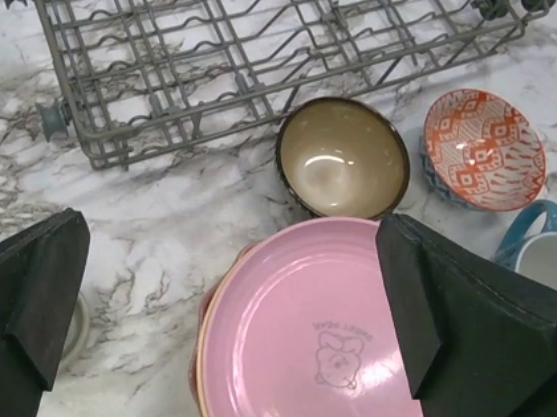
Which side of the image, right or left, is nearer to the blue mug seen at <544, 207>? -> right
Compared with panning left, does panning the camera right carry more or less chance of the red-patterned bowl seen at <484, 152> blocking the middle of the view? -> more
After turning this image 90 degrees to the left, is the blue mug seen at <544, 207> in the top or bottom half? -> top
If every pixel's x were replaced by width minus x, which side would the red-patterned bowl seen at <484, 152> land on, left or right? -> left
